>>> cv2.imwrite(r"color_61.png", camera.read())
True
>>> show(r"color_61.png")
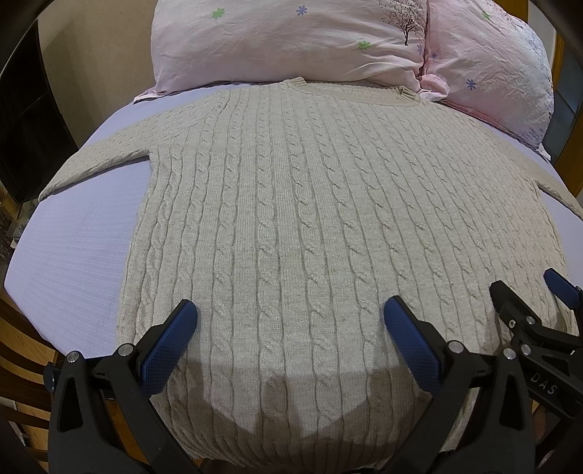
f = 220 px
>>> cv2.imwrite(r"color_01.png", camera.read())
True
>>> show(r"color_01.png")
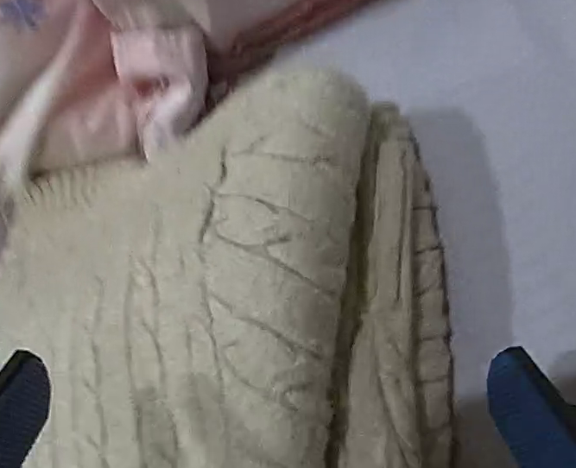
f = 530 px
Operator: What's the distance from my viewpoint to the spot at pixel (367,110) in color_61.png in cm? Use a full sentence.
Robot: The depth of the spot at pixel (367,110) in color_61.png is 24.2 cm.
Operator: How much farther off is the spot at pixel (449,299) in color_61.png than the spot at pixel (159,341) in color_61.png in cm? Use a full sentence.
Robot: The depth gap between the spot at pixel (159,341) in color_61.png and the farther spot at pixel (449,299) in color_61.png is 3.7 cm.
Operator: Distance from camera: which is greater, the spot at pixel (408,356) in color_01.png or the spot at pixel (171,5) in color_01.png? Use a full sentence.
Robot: Comparing the spot at pixel (408,356) in color_01.png with the spot at pixel (171,5) in color_01.png, the object at greater depth is the spot at pixel (171,5) in color_01.png.
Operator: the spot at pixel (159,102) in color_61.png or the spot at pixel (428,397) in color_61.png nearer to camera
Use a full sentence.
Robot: Of the spot at pixel (159,102) in color_61.png and the spot at pixel (428,397) in color_61.png, the camera is closer to the spot at pixel (428,397) in color_61.png.
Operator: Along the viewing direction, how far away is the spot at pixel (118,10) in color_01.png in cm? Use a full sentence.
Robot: The distance from the camera to the spot at pixel (118,10) in color_01.png is 20.0 cm.
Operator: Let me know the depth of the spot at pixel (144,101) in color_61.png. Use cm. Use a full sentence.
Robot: The spot at pixel (144,101) in color_61.png is at a depth of 33.7 cm.
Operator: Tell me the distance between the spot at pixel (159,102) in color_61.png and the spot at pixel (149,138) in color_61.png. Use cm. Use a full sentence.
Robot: Going straight from the spot at pixel (159,102) in color_61.png to the spot at pixel (149,138) in color_61.png covers 18.4 cm.
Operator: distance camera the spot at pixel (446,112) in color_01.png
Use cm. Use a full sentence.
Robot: Along the camera's viewing axis, the spot at pixel (446,112) in color_01.png is 17.5 cm out.
